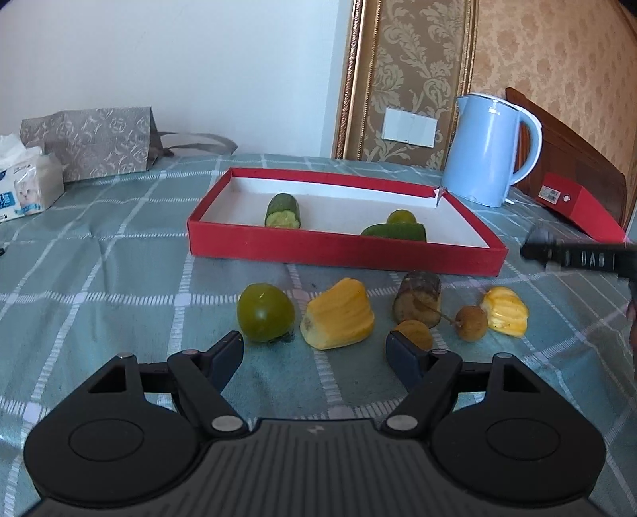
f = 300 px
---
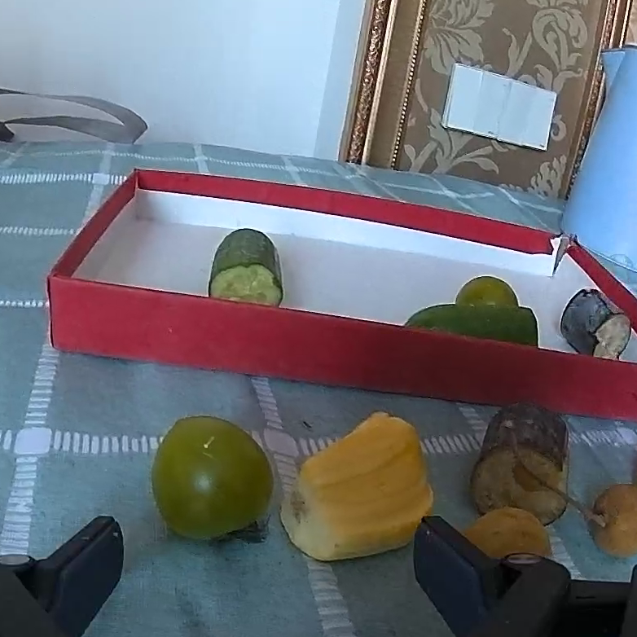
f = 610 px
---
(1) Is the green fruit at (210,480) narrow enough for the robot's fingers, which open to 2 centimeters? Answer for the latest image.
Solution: No.
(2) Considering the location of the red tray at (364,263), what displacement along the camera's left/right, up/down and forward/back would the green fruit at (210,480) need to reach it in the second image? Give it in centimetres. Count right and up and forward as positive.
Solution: 7.6, 10.1, 21.3
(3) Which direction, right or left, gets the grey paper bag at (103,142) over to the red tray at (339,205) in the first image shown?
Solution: right
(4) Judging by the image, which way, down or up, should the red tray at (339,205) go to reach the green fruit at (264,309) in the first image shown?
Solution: down
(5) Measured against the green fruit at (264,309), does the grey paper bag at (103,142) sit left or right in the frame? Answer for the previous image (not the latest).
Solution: left
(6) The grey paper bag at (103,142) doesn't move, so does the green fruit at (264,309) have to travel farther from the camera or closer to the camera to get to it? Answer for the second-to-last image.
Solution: farther
